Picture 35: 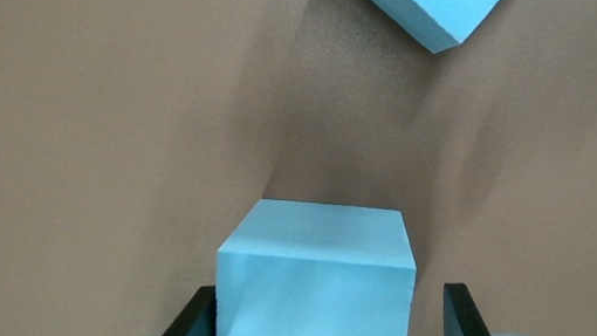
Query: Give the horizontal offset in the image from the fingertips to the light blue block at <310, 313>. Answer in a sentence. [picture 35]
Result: With respect to the gripper tips, the lateral displacement of the light blue block at <310, 313> is 5 millimetres left.
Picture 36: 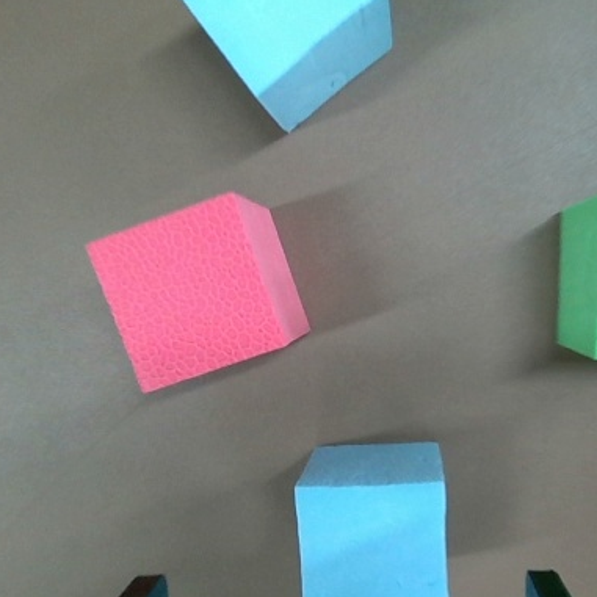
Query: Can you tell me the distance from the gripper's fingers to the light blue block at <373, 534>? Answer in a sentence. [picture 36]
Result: The light blue block at <373, 534> is located 76 millimetres from the end effector's fingertips.
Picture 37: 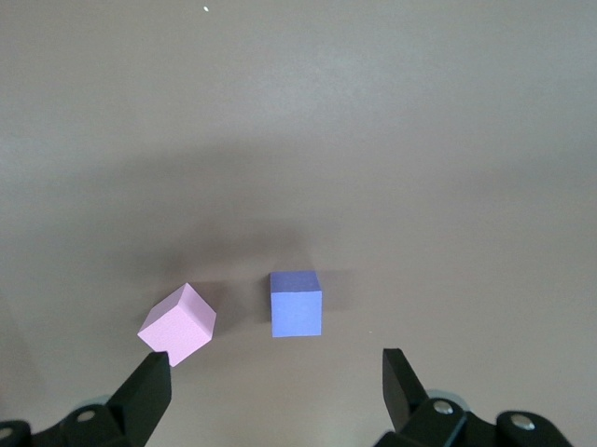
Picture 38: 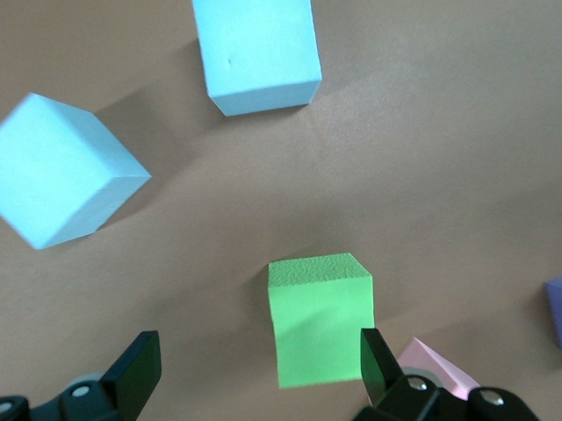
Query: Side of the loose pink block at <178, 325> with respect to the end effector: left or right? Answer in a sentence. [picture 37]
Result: Aligning the TCP with the loose pink block at <178, 325> requires a shift to the left.
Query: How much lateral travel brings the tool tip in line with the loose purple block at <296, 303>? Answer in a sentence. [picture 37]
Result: Taken left-right from the claw, the loose purple block at <296, 303> is located 8 millimetres right.
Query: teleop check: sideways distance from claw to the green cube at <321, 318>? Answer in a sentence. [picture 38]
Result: Measured sideways from the fingers, the position of the green cube at <321, 318> is 33 millimetres right.
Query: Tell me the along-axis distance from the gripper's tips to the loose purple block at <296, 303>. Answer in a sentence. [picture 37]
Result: The gripper's remaining advance to be level with the loose purple block at <296, 303> is 255 millimetres.
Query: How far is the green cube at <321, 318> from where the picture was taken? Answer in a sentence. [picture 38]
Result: The distance between the camera and the green cube at <321, 318> comes out to 193 millimetres.
